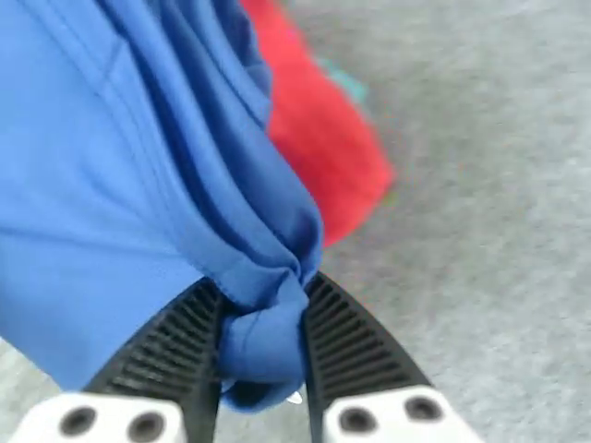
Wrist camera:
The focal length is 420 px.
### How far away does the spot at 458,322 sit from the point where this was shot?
Approximately 0.263 m

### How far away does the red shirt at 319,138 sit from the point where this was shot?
Approximately 0.208 m

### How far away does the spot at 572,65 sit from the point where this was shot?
Approximately 0.252 m

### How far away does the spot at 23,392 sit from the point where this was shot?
Approximately 0.276 m

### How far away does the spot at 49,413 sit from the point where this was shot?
Approximately 0.072 m

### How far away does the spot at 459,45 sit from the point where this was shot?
Approximately 0.255 m

